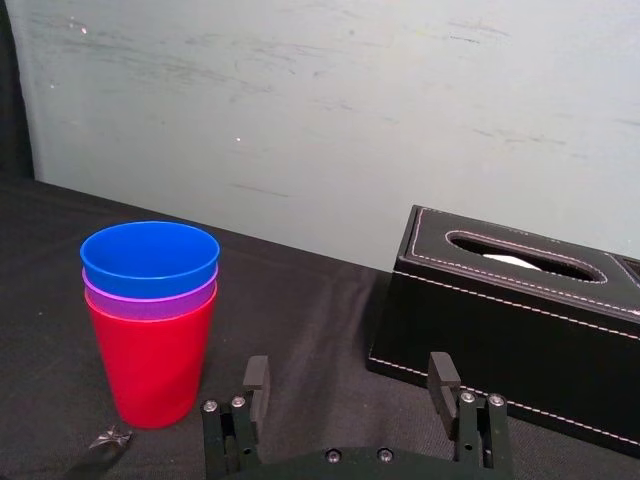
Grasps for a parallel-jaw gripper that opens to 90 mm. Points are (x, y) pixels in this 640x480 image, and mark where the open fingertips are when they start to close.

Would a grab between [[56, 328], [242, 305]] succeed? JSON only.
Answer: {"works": true}

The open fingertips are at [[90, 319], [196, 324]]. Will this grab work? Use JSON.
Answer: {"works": false, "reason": "too_narrow"}

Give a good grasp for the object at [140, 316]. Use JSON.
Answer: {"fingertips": [[61, 303], [236, 292]]}

